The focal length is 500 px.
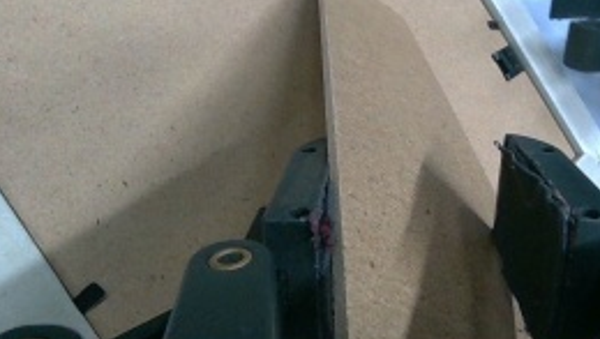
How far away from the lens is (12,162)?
0.403 ft

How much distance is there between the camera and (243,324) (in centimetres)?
5.9

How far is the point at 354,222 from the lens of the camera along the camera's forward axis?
8.2 centimetres

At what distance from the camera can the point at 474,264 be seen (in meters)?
0.091

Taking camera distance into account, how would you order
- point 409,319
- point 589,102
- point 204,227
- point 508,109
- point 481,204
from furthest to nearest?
point 589,102 > point 508,109 > point 204,227 > point 481,204 > point 409,319

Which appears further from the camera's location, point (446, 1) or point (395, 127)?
point (446, 1)

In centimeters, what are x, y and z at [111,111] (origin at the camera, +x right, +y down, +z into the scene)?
(-5.0, -1.6, 14.3)

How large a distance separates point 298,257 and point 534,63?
0.684 ft

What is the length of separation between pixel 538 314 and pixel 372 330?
0.030m

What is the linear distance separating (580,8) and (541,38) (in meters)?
0.024

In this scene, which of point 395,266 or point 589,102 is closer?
point 395,266

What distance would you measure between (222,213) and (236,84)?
1.83 inches

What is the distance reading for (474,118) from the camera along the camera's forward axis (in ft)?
0.682

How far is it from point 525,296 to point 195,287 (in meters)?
0.055

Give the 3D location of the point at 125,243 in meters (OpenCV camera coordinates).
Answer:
(-0.041, 0.018, 0.128)

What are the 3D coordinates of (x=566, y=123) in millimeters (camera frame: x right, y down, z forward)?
(132, -23, 231)

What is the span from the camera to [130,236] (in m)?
0.130

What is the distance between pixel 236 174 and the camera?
0.514 feet

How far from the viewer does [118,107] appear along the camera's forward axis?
0.476 feet

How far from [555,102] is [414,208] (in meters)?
0.178

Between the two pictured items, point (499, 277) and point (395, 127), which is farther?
point (395, 127)

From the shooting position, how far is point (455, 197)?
0.358 ft

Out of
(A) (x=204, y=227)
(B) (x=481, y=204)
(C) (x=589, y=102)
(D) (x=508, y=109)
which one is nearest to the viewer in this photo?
(B) (x=481, y=204)
